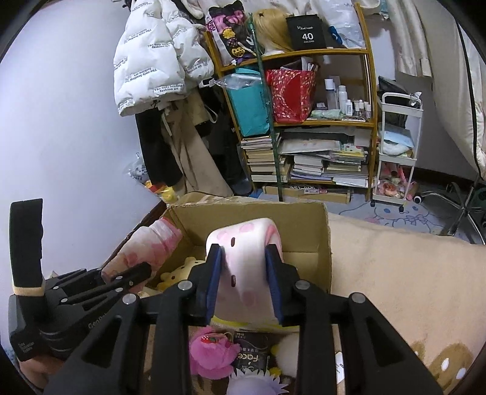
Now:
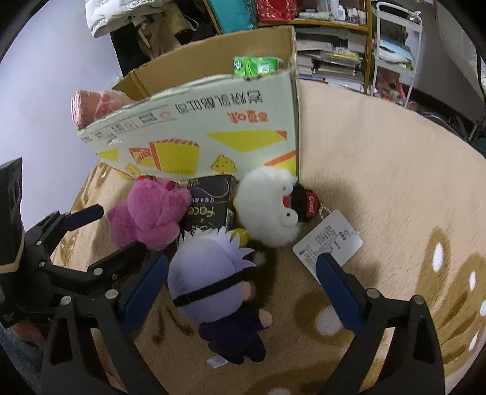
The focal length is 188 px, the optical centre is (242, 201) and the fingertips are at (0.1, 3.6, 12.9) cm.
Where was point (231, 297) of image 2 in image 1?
out of view
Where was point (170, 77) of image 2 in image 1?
[209, 222]
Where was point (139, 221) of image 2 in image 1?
[204, 364]
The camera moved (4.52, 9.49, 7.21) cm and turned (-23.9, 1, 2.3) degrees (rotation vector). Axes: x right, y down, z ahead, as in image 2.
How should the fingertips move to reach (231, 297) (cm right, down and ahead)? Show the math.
Same point in image 1: out of view, so can't triangulate
Depth ≈ 10.9 cm
Right of the camera ≈ -0.7 cm
Down from the camera ≈ 6.1 cm
Offset = (right, down, depth) - fingertips = (-0.7, 6.1, 10.9) - (0.1, 3.6, 12.9) = (-0.8, 2.5, -2.0) cm
Between the fingers? no
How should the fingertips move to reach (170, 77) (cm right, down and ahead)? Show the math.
Same point in image 1: (209, 222)
Lens distortion: too large to triangulate
Depth ≈ 21.8 cm
Right of the camera ≈ -10.5 cm
Down from the camera ≈ -18.2 cm
Offset = (right, down, depth) - fingertips = (-10.5, -18.2, 21.8) - (0.1, 3.6, 12.9) = (-10.6, -21.8, 8.9) cm
Between the fingers? no
